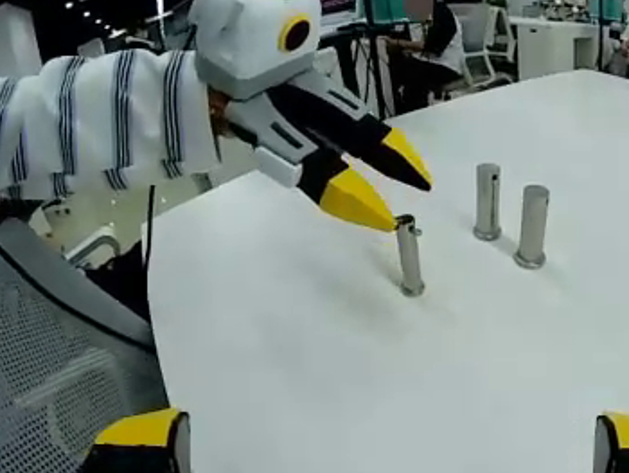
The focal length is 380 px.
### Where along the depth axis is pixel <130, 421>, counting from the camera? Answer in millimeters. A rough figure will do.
128 mm

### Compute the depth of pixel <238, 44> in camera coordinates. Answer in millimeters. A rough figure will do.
205 mm

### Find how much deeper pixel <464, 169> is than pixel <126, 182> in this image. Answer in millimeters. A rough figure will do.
148 mm

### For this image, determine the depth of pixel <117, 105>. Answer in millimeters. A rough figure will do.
247 mm

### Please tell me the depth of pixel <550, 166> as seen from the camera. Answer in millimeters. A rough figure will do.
391 mm

